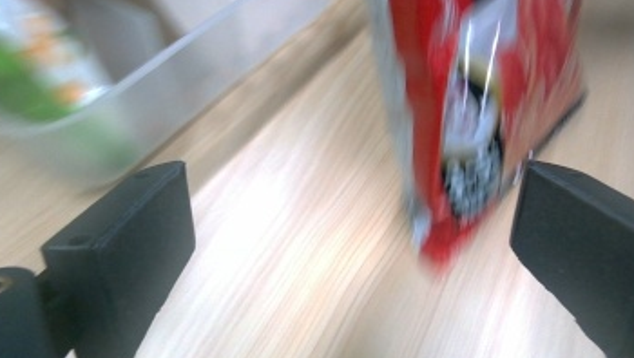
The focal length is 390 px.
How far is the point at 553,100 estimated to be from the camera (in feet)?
0.617

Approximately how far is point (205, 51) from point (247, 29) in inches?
1.37

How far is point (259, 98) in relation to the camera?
0.752ft

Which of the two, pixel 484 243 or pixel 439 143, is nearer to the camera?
pixel 439 143

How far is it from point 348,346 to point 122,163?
12.9cm

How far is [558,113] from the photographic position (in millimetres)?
199

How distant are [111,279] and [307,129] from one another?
159mm

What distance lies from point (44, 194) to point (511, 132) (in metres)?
0.215

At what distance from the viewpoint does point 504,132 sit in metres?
0.165

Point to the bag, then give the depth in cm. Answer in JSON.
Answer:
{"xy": [477, 85], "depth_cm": 14.9}

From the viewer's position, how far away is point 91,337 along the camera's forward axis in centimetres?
6.7

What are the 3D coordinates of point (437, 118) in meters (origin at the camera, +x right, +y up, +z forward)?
(0.045, 0.022, 0.145)

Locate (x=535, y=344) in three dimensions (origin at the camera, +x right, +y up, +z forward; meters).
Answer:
(0.086, -0.066, 0.150)

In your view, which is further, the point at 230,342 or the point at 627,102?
the point at 627,102

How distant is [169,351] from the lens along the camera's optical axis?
14.6cm

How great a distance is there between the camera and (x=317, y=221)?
181 mm

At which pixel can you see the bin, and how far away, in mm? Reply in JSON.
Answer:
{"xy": [198, 58], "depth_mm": 192}

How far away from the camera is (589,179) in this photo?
0.080 meters

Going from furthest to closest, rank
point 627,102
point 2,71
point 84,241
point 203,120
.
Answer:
point 627,102
point 203,120
point 2,71
point 84,241
